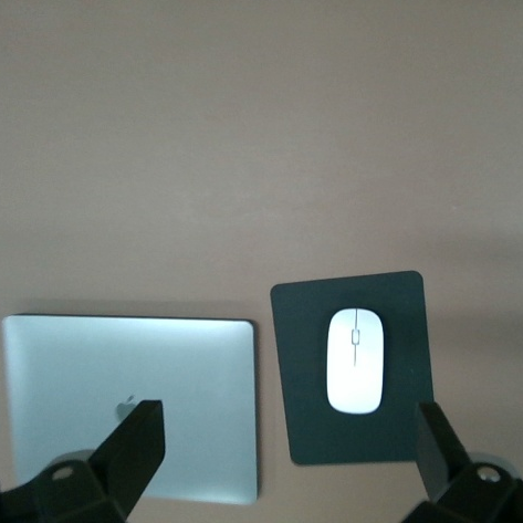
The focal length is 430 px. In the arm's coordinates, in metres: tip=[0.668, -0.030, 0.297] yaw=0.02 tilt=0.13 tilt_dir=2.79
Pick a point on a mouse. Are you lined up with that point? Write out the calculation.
Mouse: at (355, 332)
Going straight down, the gripper lands at: (339, 310)
Error right in the image ≈ 0.017 m
Error up in the image ≈ -0.022 m
Image right, in the arm's axes = (cos(yaw), sin(yaw)) = (cos(0.02), sin(0.02)) = (1.000, 0.020)
Image up, in the arm's axes = (-sin(yaw), cos(yaw)) = (-0.020, 1.000)
Move = error right * image right + error up * image up = 0.017 * (1.000, 0.020) + (-0.022) * (-0.020, 1.000) = (0.017, -0.022) m
New position = tip + move = (0.668, -0.030) + (0.017, -0.022) = (0.685, -0.052) m
Distance to move = sqrt(0.017^2 + (-0.022)^2) = 0.028 m
Lined up (within 0.02 m)? 0.028 >= 0.02, so no
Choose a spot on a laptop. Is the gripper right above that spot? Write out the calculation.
Laptop: at (77, 370)
Going straight down, the gripper lands at: (339, 310)
Error right in the image ≈ -0.306 m
Error up in the image ≈ -0.073 m
Image right, in the arm's axes = (cos(yaw), sin(yaw)) = (cos(0.02), sin(0.02)) = (1.000, 0.020)
Image up, in the arm's axes = (-sin(yaw), cos(yaw)) = (-0.020, 1.000)
Move = error right * image right + error up * image up = -0.306 * (1.000, 0.020) + (-0.073) * (-0.020, 1.000) = (-0.305, -0.079) m
New position = tip + move = (0.668, -0.030) + (-0.305, -0.079) = (0.363, -0.109) m
Distance to move = sqrt((-0.305)^2 + (-0.079)^2) = 0.315 m
Lined up (within 0.02 m)? 0.315 >= 0.02, so no
